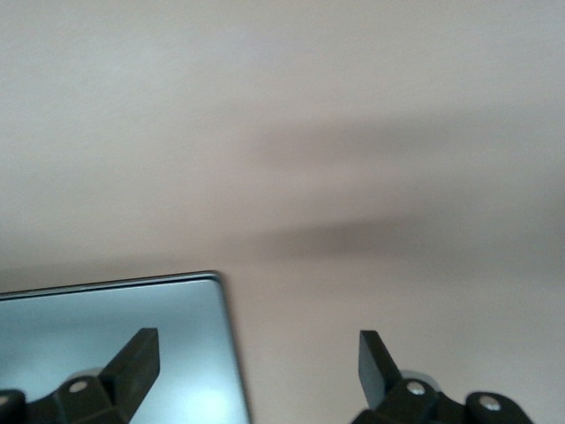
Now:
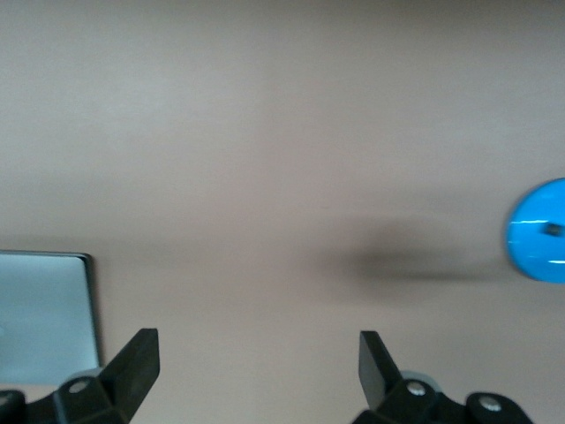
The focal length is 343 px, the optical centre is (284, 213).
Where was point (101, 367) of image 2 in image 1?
[253, 422]
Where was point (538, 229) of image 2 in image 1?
out of view
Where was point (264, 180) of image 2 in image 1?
[502, 113]
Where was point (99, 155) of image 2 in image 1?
[225, 112]
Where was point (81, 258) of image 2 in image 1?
[210, 278]
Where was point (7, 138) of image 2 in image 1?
[65, 106]
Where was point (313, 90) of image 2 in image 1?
out of view
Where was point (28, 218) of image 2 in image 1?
[119, 232]
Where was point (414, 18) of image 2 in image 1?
out of view
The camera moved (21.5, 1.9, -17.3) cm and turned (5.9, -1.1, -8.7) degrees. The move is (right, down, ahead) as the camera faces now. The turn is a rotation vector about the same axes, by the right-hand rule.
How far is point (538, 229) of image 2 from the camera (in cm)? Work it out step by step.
In image 1: out of view, so can't triangulate
Estimated depth ≈ 42.8 cm
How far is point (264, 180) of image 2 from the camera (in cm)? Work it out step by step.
In image 1: (502, 113)
Lens distortion: small
With the camera's turn undone = (502, 113) rotated by (-5.9, 1.1, 8.7) degrees = (517, 183)
Disparity in x = 517 - 264 = 253 px
Pixels from centre = 517 - 284 = 233 px
Depth = (focal length × move right - pixels from centre × move ahead) / disparity = (343 × 21.5 - 233 × (-17.3)) / 253 = (7374.5 - (-4030.9)) / 253 = 11405.4 / 253 = 45.1 cm
